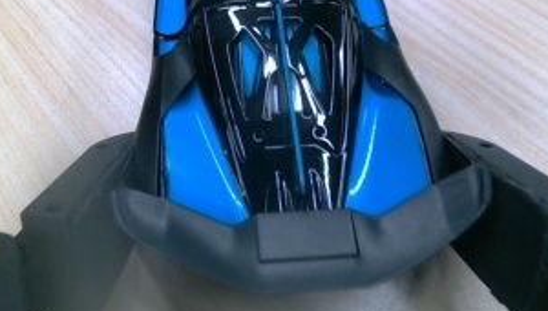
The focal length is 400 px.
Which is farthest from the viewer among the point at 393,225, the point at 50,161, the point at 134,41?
the point at 134,41

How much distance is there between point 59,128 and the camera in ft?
0.371

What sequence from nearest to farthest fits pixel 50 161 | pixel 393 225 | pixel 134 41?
pixel 393 225 → pixel 50 161 → pixel 134 41

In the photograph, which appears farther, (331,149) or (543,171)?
(543,171)

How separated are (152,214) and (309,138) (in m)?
0.030

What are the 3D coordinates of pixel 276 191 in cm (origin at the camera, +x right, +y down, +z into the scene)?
(0.0, 0.6, 6.8)

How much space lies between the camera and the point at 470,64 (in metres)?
0.129

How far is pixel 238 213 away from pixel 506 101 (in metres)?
0.099

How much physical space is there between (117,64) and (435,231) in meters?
0.105

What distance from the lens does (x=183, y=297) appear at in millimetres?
94

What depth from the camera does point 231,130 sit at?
7.2 centimetres

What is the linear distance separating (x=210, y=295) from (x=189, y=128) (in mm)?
44

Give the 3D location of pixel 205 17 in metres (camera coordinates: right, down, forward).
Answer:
(-0.014, -0.029, 0.080)

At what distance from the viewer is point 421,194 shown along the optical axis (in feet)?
0.216

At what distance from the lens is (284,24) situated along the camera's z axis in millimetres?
78

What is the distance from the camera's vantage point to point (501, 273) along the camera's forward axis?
7.4 cm

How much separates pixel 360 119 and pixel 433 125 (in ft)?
0.047

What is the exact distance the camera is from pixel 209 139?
0.236 feet

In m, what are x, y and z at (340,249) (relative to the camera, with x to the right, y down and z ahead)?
(0.009, 0.013, 0.058)

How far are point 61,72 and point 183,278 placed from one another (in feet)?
0.254

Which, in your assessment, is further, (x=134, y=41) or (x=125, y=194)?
(x=134, y=41)

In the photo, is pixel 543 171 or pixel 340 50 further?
pixel 543 171

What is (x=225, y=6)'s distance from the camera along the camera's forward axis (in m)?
0.080
